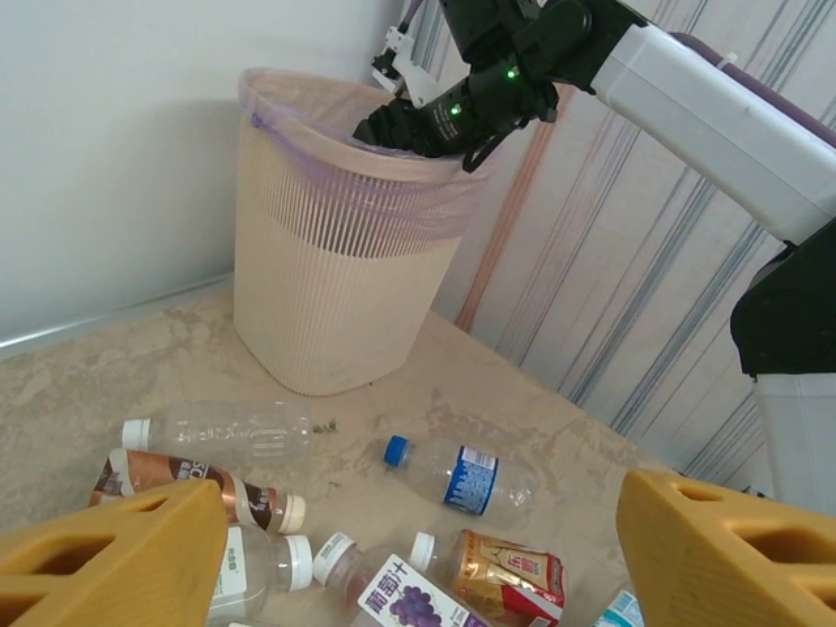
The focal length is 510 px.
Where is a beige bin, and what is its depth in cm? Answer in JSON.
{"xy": [349, 231], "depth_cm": 46.2}
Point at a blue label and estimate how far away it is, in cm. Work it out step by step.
Pixel: (468, 490)
Endpoints: (463, 510), (481, 453)
Apparent size = √((481 − 463)² + (510 − 453)²) = 60 px
Actual size ≈ 5.8 cm
Depth = focal length × actual size / apparent size = 510 × 5.8 / 60 = 49.3 cm
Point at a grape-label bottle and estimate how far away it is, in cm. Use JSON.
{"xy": [384, 591], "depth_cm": 38.8}
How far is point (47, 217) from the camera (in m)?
0.575
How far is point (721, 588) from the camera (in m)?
0.064
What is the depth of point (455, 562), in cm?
42.1
